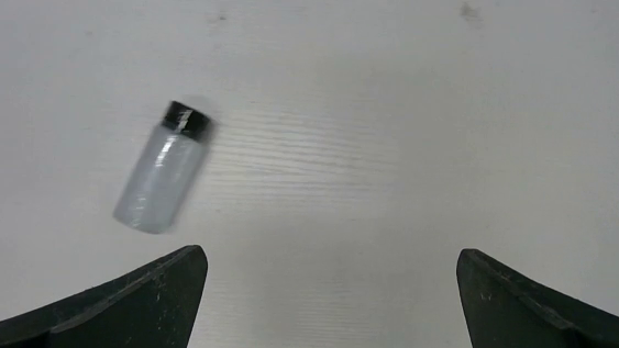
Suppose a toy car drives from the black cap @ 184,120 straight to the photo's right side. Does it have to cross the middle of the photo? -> Yes.
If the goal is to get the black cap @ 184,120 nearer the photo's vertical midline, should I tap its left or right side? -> Left.
